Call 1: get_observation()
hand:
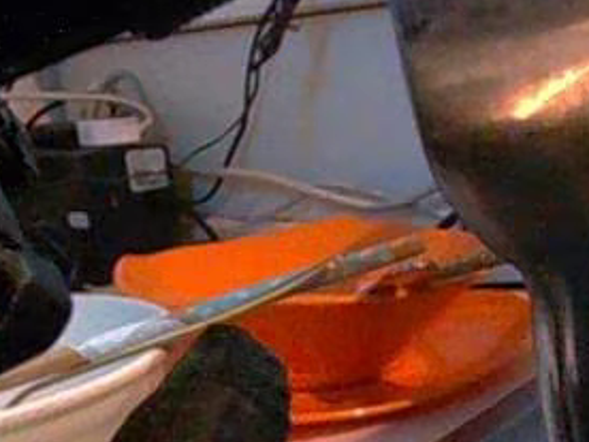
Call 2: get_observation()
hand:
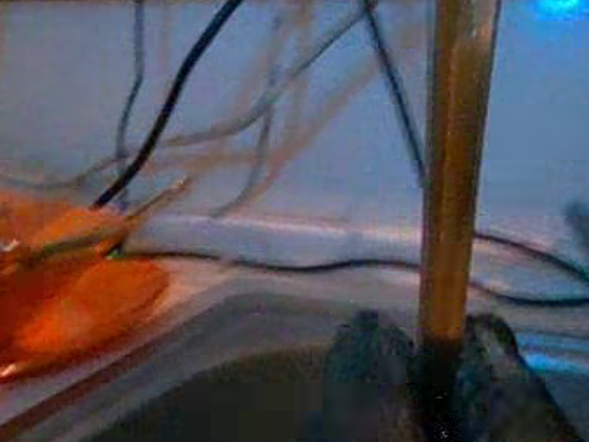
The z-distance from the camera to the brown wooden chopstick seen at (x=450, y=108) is 0.077m.
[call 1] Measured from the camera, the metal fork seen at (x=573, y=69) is 0.082m away.
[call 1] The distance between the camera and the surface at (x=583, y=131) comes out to 0.086m.
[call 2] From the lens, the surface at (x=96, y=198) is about 0.558m away.
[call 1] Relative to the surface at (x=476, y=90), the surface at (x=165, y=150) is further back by 0.660m.
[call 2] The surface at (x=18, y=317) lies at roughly 0.376m from the camera.
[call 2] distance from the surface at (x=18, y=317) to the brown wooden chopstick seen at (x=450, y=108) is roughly 0.344m
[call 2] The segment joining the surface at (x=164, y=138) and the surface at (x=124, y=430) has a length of 0.254m.
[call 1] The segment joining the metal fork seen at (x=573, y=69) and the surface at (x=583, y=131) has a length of 0.007m.
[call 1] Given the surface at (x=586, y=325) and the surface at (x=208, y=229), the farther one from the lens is the surface at (x=208, y=229).
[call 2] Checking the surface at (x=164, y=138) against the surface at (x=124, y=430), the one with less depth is the surface at (x=124, y=430).
